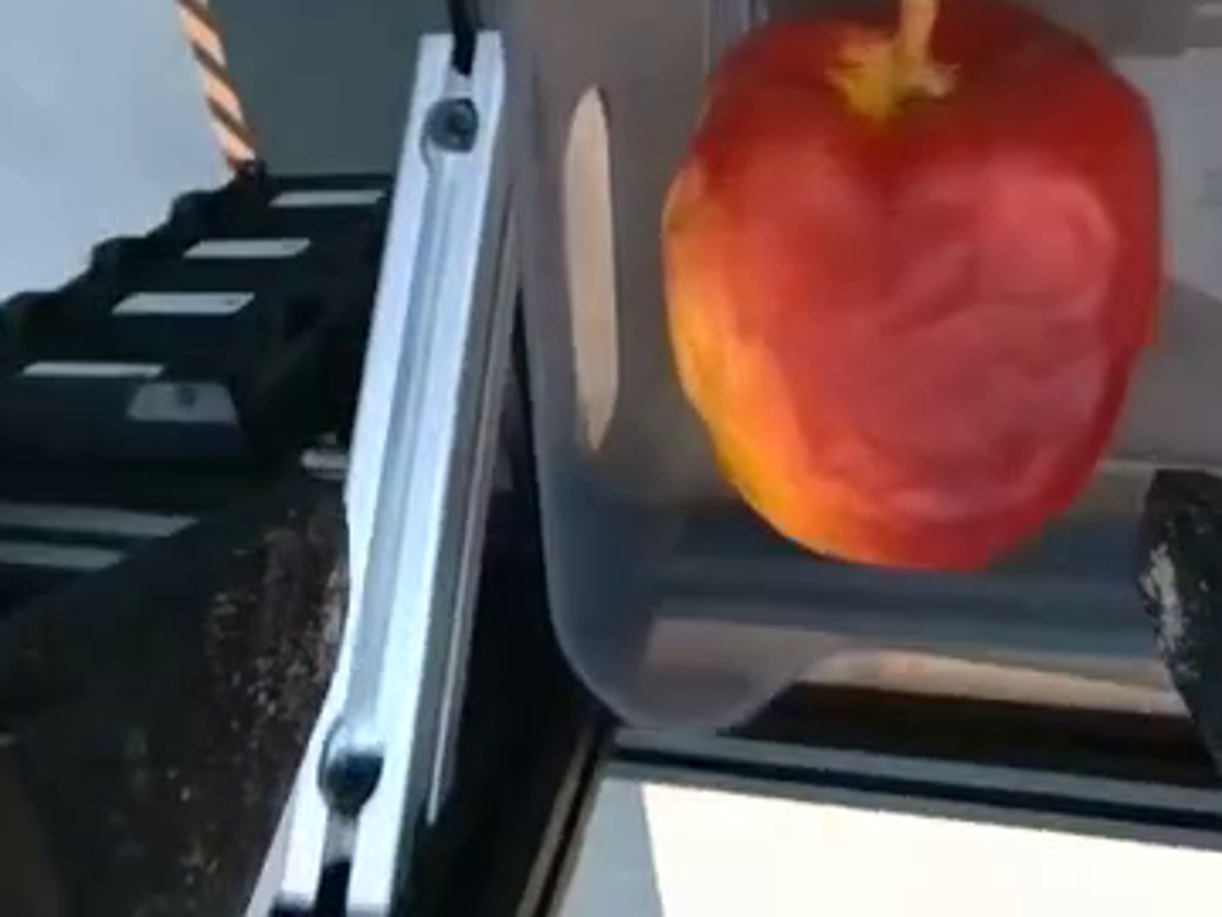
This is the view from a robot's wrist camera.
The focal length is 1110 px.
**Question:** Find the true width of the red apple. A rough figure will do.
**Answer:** 71 mm

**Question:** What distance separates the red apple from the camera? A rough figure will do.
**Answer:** 134 mm

